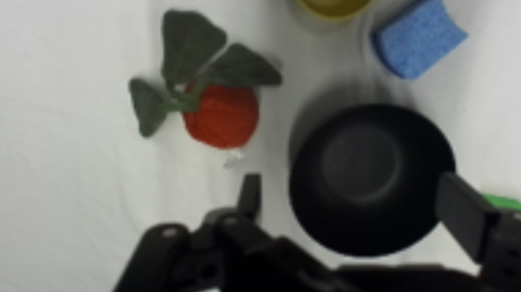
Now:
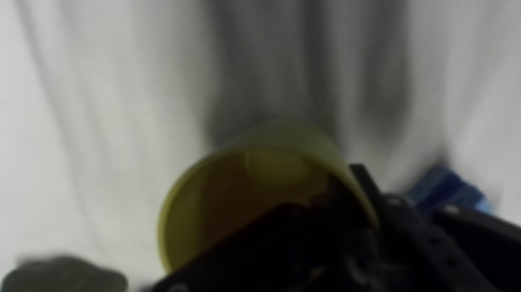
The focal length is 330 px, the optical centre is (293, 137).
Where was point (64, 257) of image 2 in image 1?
[196, 13]
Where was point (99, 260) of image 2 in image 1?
[215, 19]
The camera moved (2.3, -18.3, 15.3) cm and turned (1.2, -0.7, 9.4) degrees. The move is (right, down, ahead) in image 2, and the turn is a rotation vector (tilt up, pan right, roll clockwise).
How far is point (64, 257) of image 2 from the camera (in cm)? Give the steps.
Match in image 1: (196, 13)
Lens distortion: small
Corrected for the turn = (196, 13) rotated by (-1.2, 0.7, -9.4) degrees = (183, 38)
Shift in y = 38 − 257 = -219 px
Pixels from centre = 38 − 137 = -99 px
Depth = (focal length × move down − pixels from centre × move ahead) / shift = (330 × (-18.3) − (-99) × 15.3) / (-219) = (-6039 − (-1514.7)) / (-219) = -4524.3 / (-219) = 20.7 cm
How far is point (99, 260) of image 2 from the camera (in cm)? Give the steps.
Match in image 1: (215, 19)
Lens distortion: small
Corrected for the turn = (215, 19) rotated by (-1.2, 0.7, -9.4) degrees = (202, 41)
Shift in y = 41 − 260 = -219 px
Pixels from centre = 41 − 137 = -96 px
Depth = (focal length × move down − pixels from centre × move ahead) / shift = (330 × (-18.3) − (-96) × 15.3) / (-219) = (-6039 − (-1468.8)) / (-219) = -4570.2 / (-219) = 20.9 cm
